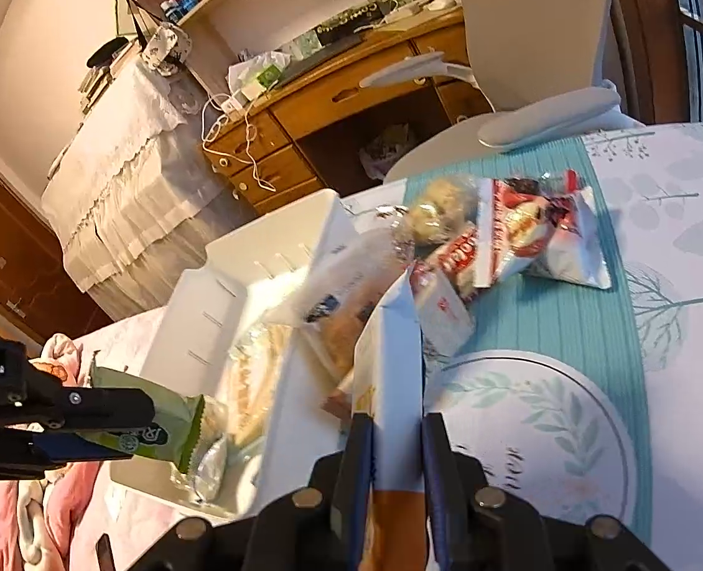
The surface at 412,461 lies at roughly 0.108 m from the camera.
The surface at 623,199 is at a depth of 0.288 m.
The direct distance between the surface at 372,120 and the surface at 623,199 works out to 1.454 m.
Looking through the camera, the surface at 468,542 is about 0.064 m away.
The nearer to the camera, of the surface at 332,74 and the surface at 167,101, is the surface at 332,74.
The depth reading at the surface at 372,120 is 1.580 m.
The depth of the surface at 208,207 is 1.431 m.
